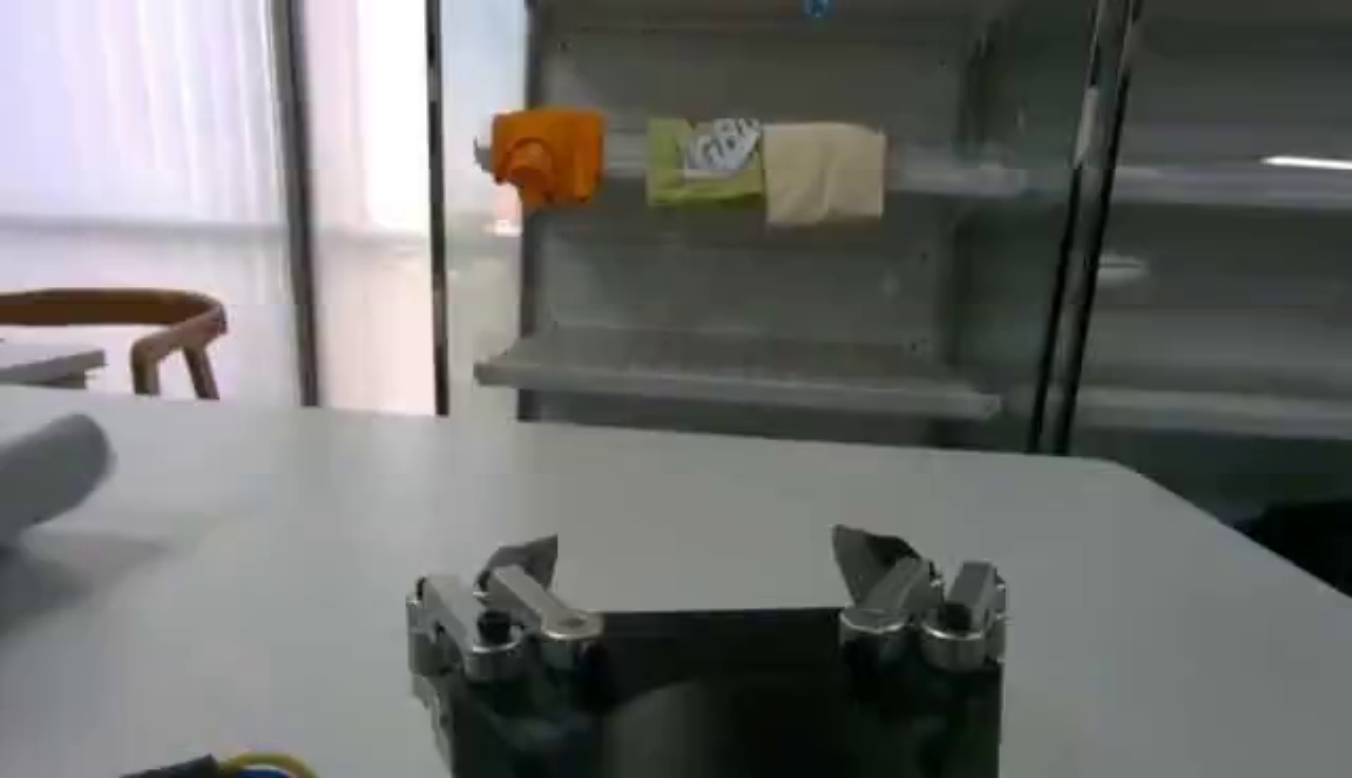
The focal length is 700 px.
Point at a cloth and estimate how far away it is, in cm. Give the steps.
Pixel: (824, 157)
Endpoints: (766, 176), (884, 170)
Size in the image = √((884 − 766)² + (176 − 170)²) = 118 px
Physical size ≈ 18.7 cm
Distance = focal length × physical size / size in the image = 700 × 18.7 / 118 = 110.9 cm
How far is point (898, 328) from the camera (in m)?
1.516
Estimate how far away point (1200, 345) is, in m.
1.480
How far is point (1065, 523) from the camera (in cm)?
49.4
